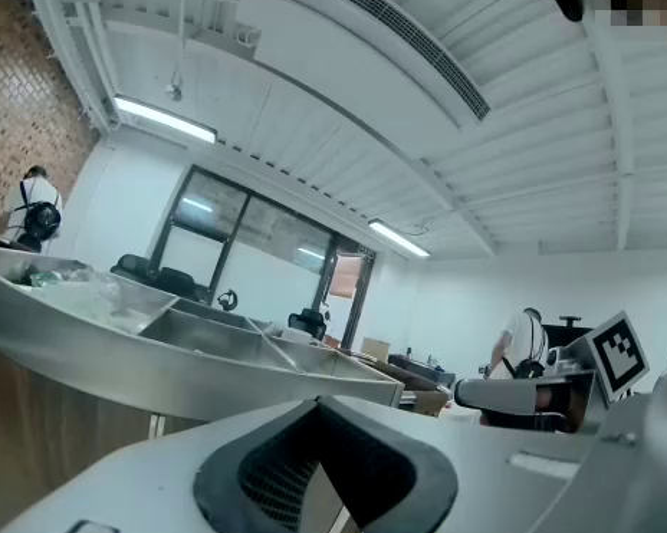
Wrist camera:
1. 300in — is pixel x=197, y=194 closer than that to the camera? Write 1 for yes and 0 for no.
1
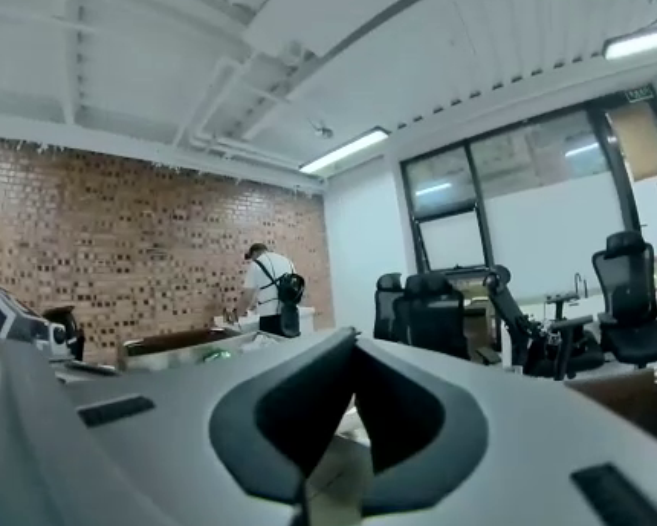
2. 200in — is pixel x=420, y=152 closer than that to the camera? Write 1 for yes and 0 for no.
1
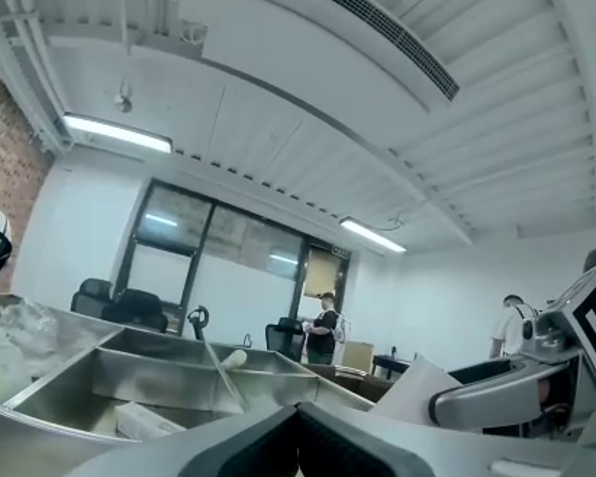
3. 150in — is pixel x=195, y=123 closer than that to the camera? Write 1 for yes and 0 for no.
1
